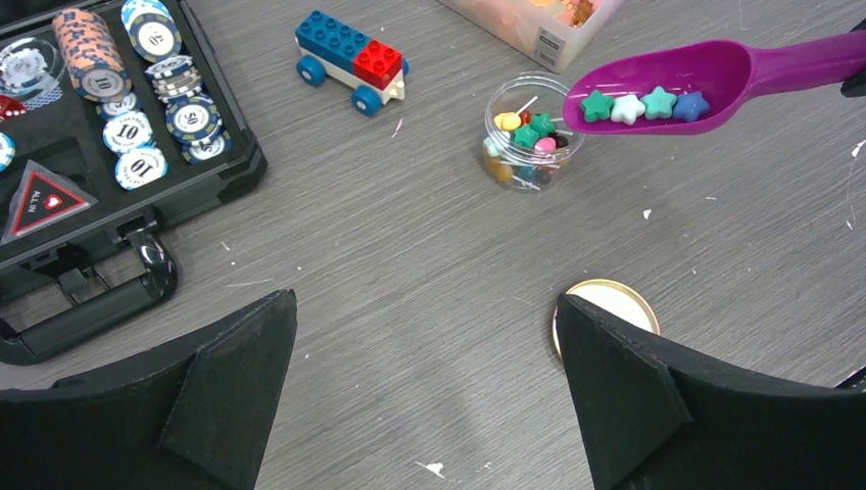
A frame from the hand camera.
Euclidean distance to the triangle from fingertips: 339 millimetres
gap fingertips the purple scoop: 263 millimetres
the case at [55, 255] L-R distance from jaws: 270 millimetres left
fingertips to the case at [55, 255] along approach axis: 116 millimetres
